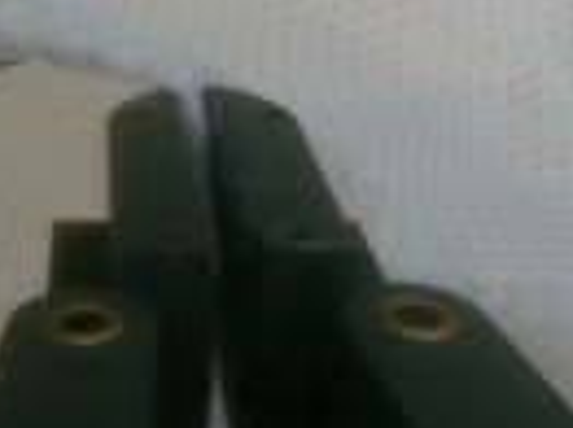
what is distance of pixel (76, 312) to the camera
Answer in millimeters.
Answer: 73
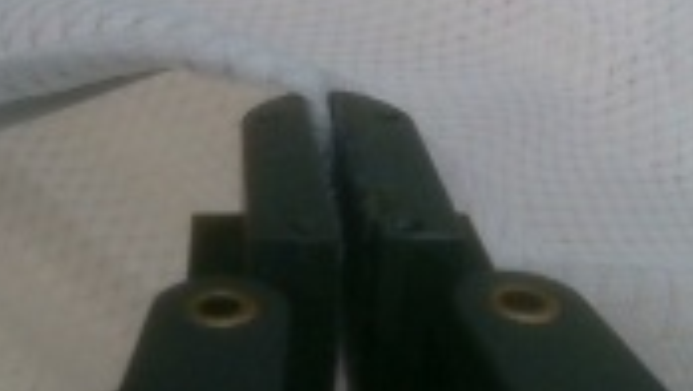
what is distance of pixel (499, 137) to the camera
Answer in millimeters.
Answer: 247
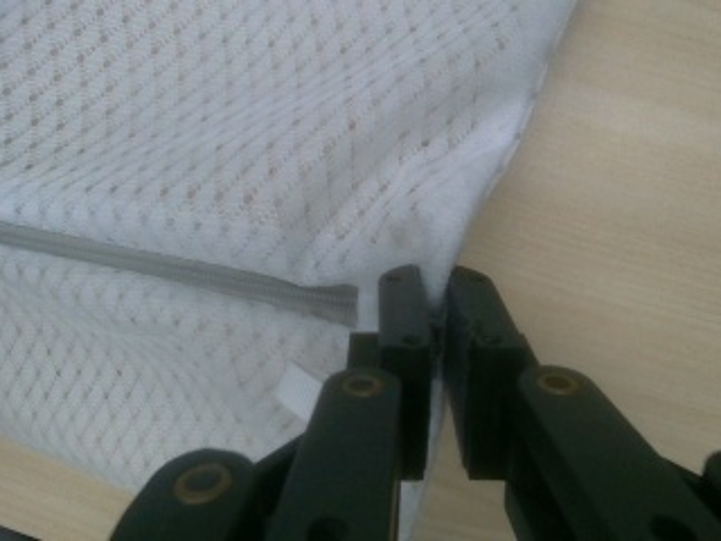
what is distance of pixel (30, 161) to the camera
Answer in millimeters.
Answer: 164
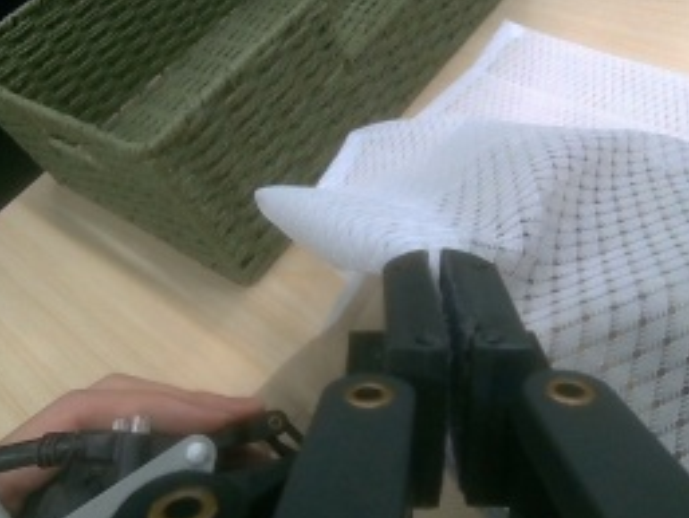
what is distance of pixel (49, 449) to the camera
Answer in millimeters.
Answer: 157
